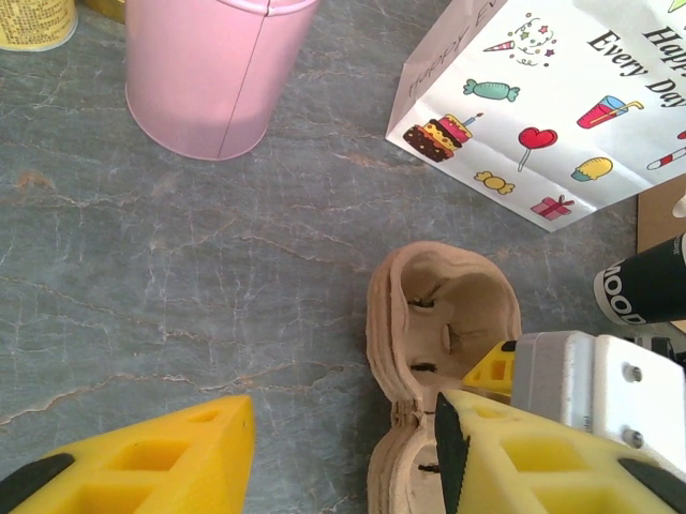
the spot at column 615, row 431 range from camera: 12.6 centimetres
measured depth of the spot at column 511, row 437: 6.9 centimetres
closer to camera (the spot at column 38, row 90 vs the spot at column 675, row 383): the spot at column 675, row 383
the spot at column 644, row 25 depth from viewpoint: 24.9 centimetres
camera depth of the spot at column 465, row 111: 33.9 centimetres
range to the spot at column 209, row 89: 24.3 centimetres
